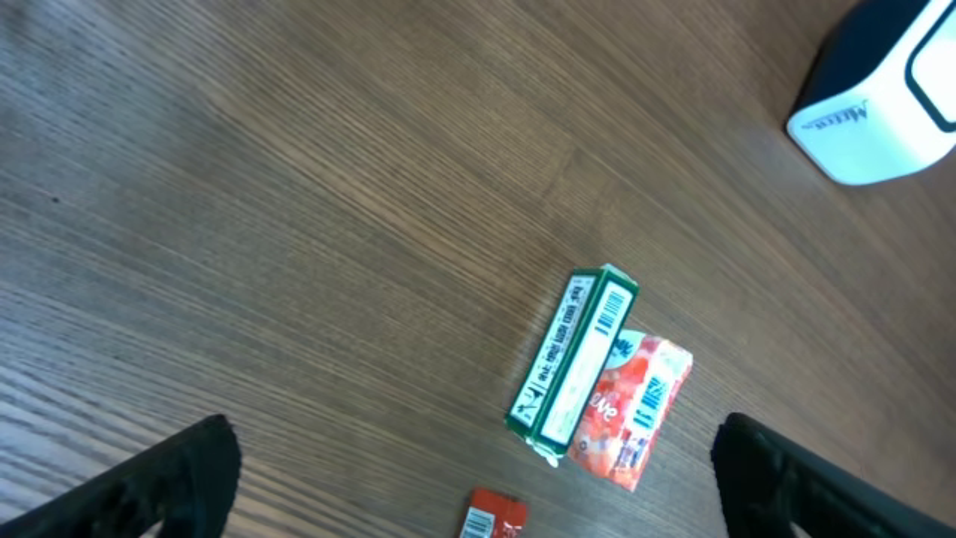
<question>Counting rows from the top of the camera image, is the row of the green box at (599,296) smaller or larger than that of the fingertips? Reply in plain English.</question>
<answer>The row number is smaller for the green box at (599,296).</answer>
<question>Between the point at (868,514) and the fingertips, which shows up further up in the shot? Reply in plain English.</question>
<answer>The fingertips are further up in the shot.</answer>
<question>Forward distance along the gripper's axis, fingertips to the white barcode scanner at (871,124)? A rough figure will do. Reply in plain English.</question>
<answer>The forward offset of the white barcode scanner at (871,124) from the gripper's fingertips along the gripper's axis is 25 cm.</answer>
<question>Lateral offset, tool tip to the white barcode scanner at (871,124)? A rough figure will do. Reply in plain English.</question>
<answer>The left/right displacement of the white barcode scanner at (871,124) relative to the tool tip is 25 cm to the right.</answer>
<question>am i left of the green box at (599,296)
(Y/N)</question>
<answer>Y</answer>
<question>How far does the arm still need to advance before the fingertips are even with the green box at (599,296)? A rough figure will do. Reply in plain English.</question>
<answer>Looking down the gripper's axis, the fingertips are behind the green box at (599,296) by 14 cm.</answer>
